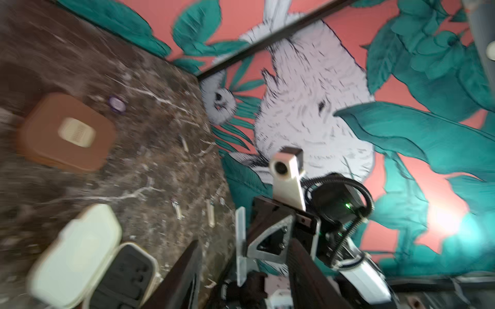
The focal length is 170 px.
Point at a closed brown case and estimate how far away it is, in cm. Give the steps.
Pixel: (66, 134)
Edges: (54, 166), (80, 101)
Apparent size = √((80 − 54)² + (166 − 101)²) = 70 px
Physical size ≈ 11.0 cm
Distance from the camera = focal length × physical size ÷ apparent size = 170 × 11.0 ÷ 70 = 26.7 cm
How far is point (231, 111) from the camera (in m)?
0.829
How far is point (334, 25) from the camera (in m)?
0.658
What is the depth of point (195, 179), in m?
0.586
